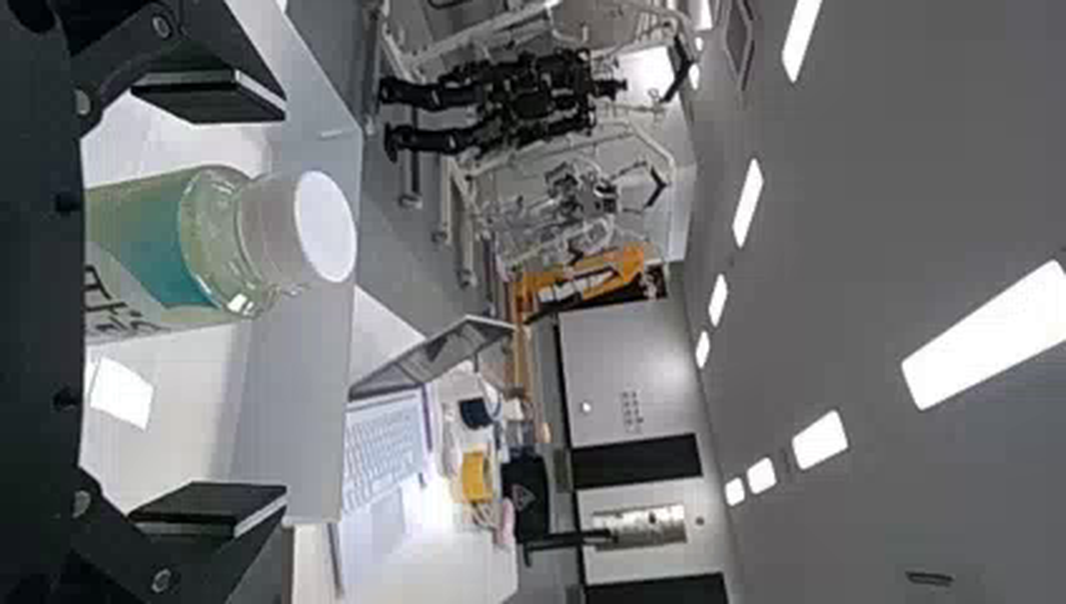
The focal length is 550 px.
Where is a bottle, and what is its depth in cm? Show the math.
Position in the image: (212, 242)
Edge pixels: (201, 167), (226, 321)
Size in the image = sqrt((226 - 201)**2 + (321 - 167)**2) = 156 px
Real size ~ 5.1 cm
Distance = focal length * real size / size in the image = 550 * 5.1 / 156 = 18.0 cm
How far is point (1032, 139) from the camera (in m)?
2.08
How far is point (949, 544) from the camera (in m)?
2.91
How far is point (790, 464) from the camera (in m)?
5.27
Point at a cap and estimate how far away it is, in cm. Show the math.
Position in the image: (297, 225)
Edge pixels: (294, 175), (301, 286)
Size in the image = sqrt((301 - 294)**2 + (286 - 175)**2) = 111 px
Real size ~ 3.6 cm
Distance = focal length * real size / size in the image = 550 * 3.6 / 111 = 17.8 cm
